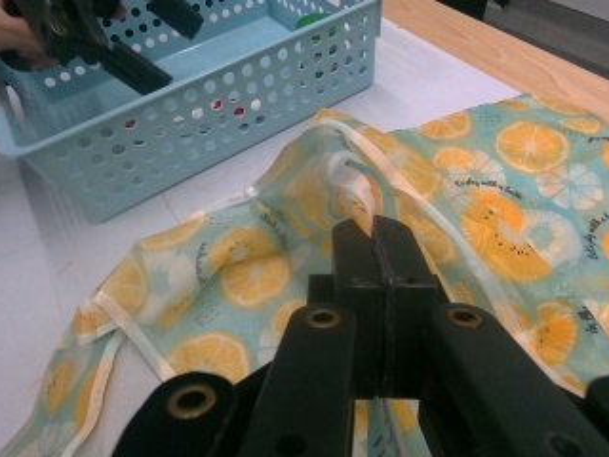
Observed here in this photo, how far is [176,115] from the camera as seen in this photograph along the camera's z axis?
29.1 cm

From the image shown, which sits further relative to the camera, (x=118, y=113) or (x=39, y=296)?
(x=39, y=296)

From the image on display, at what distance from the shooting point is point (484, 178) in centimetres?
29.0

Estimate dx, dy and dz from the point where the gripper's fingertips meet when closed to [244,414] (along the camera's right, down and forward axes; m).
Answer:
(-0.024, 0.020, -0.053)

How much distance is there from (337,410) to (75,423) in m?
0.239

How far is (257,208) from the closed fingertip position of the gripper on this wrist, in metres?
0.158

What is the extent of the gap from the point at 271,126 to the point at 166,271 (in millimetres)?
156

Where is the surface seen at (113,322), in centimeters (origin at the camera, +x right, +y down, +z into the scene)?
(-11.7, 5.8, 26.2)

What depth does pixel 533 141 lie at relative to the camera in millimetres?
299

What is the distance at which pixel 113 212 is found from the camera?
323mm

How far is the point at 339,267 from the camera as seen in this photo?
8.7 centimetres

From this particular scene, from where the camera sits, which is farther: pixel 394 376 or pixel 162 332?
pixel 162 332

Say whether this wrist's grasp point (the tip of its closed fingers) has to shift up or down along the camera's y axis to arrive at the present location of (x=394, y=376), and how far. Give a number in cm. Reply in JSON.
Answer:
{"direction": "down", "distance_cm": 2.2}

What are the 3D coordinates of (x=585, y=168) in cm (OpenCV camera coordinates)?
(19.8, -4.2, 27.8)

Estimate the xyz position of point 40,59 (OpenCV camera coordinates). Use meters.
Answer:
(-0.207, -0.133, 0.338)

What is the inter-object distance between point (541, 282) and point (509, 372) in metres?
0.199

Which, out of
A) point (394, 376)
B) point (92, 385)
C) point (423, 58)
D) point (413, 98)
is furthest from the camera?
point (423, 58)

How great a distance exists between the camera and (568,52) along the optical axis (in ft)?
4.676

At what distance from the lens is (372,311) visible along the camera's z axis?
0.080m

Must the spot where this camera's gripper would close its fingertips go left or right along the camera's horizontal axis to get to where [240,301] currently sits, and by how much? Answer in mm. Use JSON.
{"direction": "left", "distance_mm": 55}

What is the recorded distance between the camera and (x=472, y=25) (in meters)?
0.460

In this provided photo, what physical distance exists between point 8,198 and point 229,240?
0.224 m

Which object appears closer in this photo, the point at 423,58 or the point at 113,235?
the point at 113,235

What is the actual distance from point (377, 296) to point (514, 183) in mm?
249

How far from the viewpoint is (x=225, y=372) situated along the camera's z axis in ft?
0.775

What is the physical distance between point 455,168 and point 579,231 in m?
0.091

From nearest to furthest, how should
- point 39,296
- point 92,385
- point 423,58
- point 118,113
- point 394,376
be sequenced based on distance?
point 394,376
point 92,385
point 118,113
point 39,296
point 423,58
